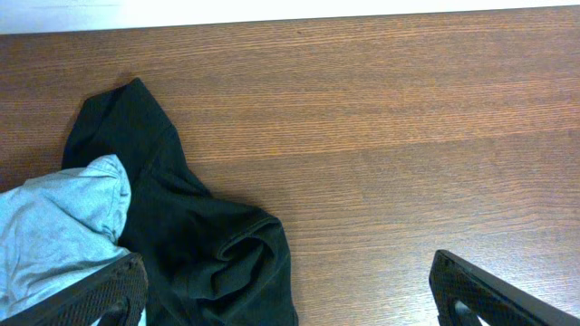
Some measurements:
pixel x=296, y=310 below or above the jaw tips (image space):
below
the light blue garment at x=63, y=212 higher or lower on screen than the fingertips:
higher
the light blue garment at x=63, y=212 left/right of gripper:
left
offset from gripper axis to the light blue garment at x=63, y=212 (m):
left: 0.188, down: 0.071
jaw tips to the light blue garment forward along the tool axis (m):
0.128
